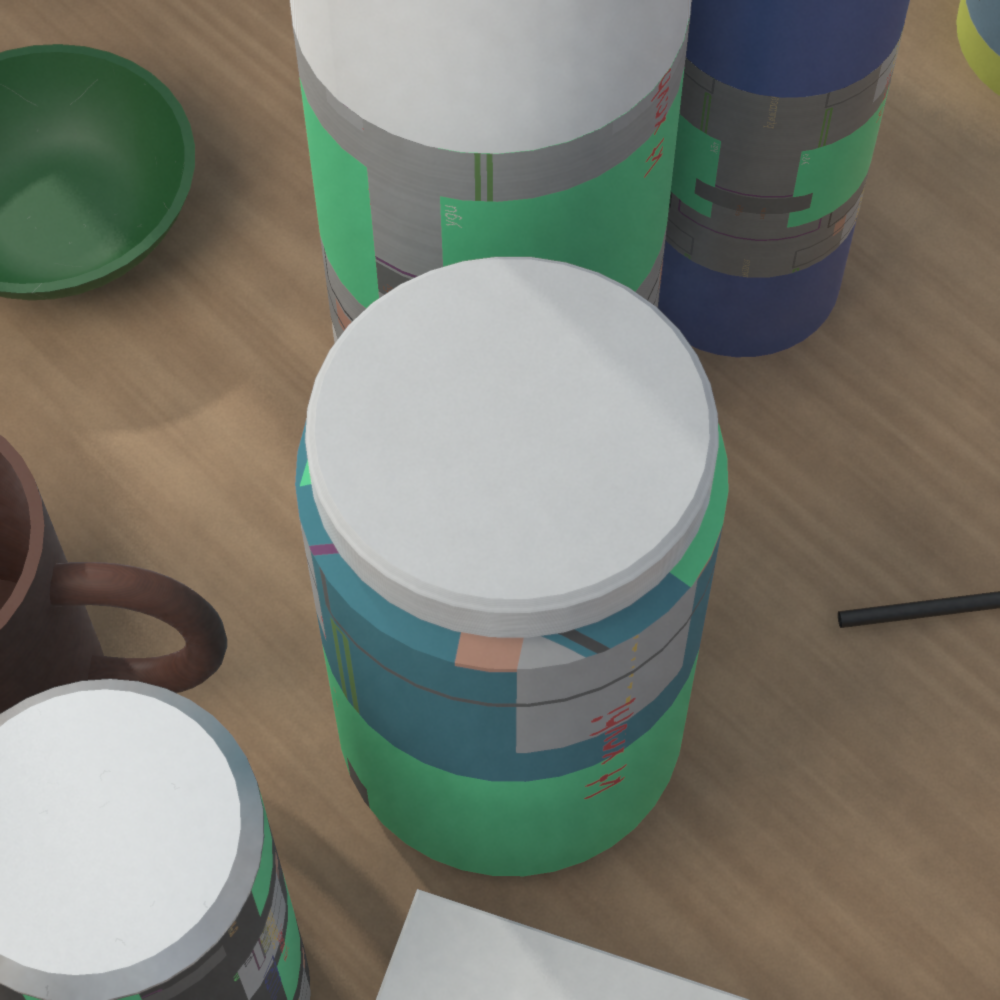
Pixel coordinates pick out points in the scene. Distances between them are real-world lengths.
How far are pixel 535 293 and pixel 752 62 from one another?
10.0 cm

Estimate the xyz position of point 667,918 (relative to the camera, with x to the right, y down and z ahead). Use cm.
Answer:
(4.2, 10.4, 53.1)

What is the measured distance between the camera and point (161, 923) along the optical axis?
0.405m

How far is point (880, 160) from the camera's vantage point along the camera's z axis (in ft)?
2.107

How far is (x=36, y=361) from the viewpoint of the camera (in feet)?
1.998

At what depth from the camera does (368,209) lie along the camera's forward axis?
0.484m

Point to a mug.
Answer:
(64,629)

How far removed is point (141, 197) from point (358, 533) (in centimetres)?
25.0

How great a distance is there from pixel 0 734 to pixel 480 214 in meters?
0.151

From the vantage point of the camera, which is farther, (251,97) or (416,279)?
(251,97)

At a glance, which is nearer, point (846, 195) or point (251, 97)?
point (846, 195)

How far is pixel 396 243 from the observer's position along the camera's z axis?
1.603 feet

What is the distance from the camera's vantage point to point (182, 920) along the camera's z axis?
0.405 metres

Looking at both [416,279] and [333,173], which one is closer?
[416,279]

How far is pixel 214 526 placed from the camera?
584 mm

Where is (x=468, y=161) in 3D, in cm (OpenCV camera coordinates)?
(-0.7, -7.2, 45.3)

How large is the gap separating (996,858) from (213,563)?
219 millimetres

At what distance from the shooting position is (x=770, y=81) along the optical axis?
1.653ft
